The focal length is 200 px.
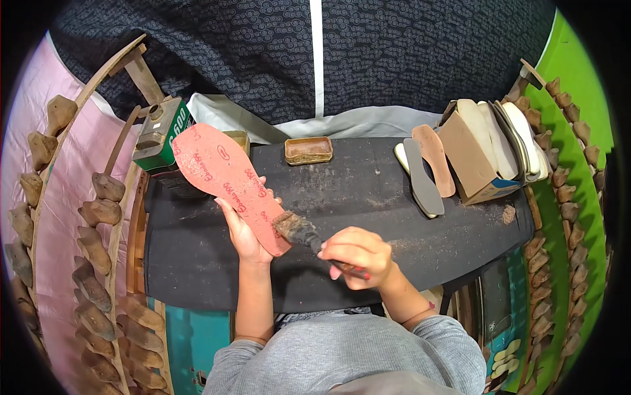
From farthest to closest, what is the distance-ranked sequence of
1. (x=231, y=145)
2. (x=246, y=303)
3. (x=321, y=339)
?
(x=246, y=303)
(x=231, y=145)
(x=321, y=339)

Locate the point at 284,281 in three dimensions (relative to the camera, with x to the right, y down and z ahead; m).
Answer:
(-0.060, 0.192, 0.443)

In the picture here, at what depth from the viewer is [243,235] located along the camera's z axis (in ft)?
0.88

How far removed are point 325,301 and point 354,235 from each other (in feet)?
0.92

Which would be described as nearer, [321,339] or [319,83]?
[321,339]

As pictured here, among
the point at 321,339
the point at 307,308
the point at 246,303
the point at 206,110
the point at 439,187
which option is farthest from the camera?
the point at 206,110

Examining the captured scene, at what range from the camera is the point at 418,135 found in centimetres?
57.5

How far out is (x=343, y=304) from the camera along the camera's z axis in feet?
1.37

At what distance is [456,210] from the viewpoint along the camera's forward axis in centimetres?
49.6

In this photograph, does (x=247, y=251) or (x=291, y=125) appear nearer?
(x=247, y=251)

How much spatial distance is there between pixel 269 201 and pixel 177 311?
73.7 cm

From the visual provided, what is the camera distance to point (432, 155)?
1.780ft

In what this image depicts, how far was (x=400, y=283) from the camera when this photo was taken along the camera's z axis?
0.27 meters

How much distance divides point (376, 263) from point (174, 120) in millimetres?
463

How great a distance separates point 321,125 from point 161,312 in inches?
33.45

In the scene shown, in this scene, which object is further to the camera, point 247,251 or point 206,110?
point 206,110

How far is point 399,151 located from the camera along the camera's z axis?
0.56 m

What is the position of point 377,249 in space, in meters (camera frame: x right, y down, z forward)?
(0.075, 0.057, 0.212)

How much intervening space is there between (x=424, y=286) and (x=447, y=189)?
0.30m

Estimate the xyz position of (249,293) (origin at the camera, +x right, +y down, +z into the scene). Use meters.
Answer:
(-0.101, 0.158, 0.302)

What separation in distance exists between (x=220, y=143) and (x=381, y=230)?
0.41 metres

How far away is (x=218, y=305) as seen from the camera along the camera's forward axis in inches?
16.44

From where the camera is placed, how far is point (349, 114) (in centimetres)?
73.0
